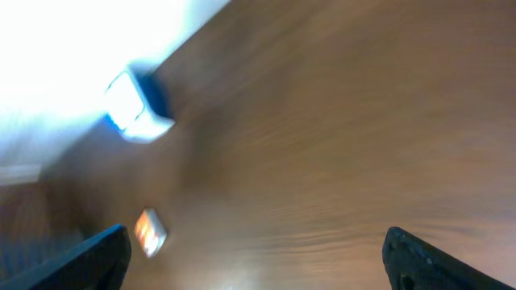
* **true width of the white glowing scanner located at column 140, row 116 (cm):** 11.4
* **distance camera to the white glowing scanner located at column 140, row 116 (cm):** 49.3
